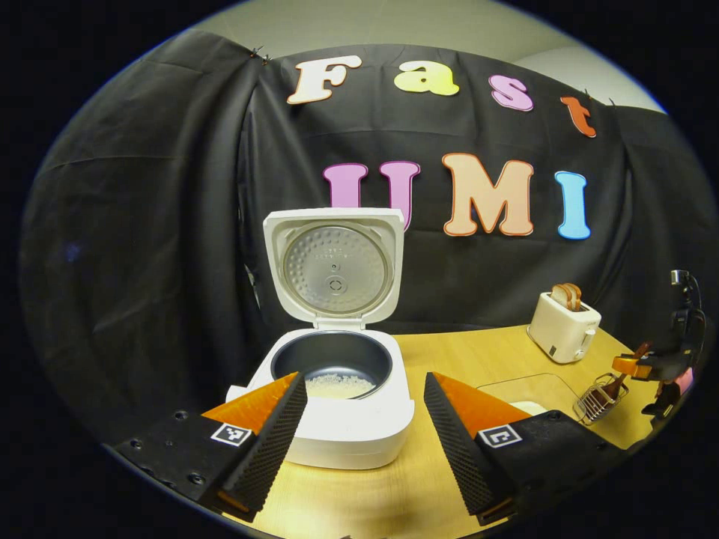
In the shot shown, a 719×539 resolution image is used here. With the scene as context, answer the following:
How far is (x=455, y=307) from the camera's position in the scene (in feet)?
2.58

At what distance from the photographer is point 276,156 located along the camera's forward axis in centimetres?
68.1

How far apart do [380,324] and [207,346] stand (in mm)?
595

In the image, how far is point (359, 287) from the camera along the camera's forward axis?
0.42 meters

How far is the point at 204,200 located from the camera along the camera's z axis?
1.822 ft

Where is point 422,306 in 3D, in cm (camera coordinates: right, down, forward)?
(21.6, 14.6, 80.0)

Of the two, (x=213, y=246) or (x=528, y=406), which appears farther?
(x=213, y=246)

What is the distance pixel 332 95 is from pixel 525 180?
727 mm

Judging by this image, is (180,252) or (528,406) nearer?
(528,406)

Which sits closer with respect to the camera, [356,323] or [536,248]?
[356,323]

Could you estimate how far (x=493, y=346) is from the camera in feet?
1.91

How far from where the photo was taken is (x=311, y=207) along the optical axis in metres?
0.75

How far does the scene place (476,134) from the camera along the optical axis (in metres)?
0.58

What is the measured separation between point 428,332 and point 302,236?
0.66 meters

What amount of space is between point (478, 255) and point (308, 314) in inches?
22.64

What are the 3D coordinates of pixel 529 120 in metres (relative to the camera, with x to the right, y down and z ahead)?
(0.586, -0.607, 0.516)

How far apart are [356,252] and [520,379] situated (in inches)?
19.59

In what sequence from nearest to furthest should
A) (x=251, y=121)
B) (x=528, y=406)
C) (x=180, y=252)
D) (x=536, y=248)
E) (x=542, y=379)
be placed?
1. (x=528, y=406)
2. (x=542, y=379)
3. (x=180, y=252)
4. (x=251, y=121)
5. (x=536, y=248)

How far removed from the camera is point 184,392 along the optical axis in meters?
0.42

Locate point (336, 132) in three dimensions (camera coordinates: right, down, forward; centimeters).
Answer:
(-7.9, -50.6, 66.2)

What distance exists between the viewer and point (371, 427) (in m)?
0.18

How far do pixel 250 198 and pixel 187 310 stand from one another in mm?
425

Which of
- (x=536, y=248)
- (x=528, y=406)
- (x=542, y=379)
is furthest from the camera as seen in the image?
(x=536, y=248)
